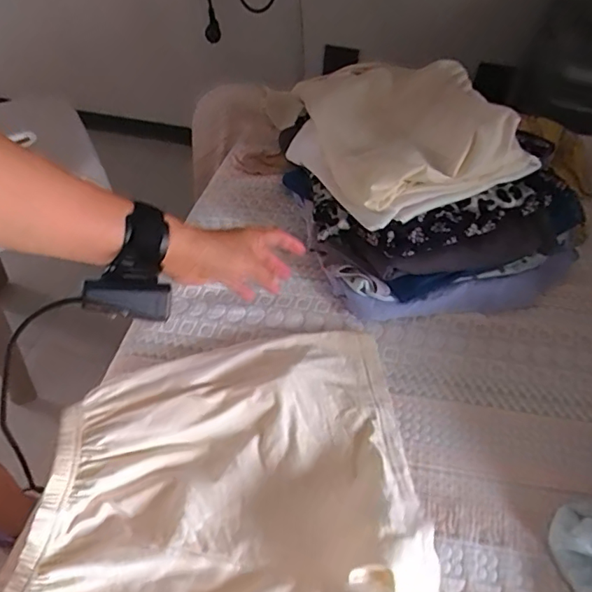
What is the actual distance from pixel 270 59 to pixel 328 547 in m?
1.022

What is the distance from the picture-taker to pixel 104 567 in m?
0.422

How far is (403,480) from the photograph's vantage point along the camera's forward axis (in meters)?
0.478

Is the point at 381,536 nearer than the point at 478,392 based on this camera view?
Yes

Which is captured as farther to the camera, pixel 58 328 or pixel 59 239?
pixel 58 328

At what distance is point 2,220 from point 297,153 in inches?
17.67

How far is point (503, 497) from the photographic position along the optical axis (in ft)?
1.565

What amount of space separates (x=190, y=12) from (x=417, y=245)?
78.4 cm

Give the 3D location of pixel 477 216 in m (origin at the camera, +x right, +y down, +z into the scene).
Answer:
(0.208, -0.091, 0.578)

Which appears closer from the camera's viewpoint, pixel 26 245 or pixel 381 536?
pixel 26 245

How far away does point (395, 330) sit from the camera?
0.594 meters

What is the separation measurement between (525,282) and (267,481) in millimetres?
396

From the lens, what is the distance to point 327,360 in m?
0.554

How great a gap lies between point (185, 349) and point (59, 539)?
21.9cm

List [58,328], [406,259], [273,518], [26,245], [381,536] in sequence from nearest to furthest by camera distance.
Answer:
1. [26,245]
2. [381,536]
3. [273,518]
4. [406,259]
5. [58,328]

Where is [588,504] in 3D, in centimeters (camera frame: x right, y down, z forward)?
(26.7, 19.0, 46.3)

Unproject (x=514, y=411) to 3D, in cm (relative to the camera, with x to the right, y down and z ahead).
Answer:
(23.1, 12.2, 53.5)

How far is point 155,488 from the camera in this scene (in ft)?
1.532

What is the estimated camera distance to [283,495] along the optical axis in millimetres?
471

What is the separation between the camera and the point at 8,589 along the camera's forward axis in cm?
41.5

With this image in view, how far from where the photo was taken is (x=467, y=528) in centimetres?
45.8

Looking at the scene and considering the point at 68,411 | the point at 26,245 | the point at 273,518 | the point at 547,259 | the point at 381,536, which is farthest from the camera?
the point at 547,259

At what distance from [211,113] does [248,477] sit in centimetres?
64.1
